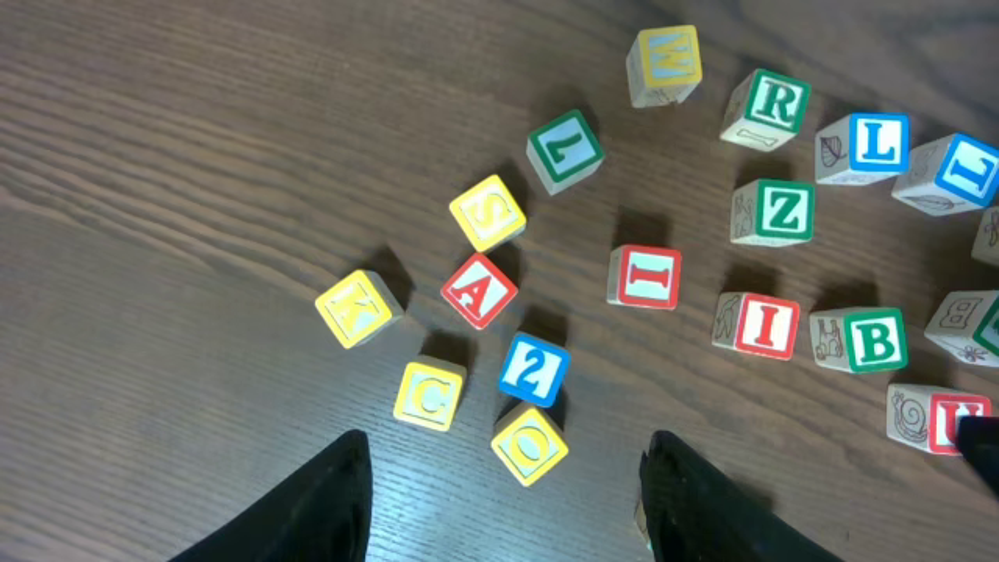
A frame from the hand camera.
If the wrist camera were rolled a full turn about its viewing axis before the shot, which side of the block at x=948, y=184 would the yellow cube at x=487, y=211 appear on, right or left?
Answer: left
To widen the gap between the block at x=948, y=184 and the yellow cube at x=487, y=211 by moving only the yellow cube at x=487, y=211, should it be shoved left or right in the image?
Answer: left
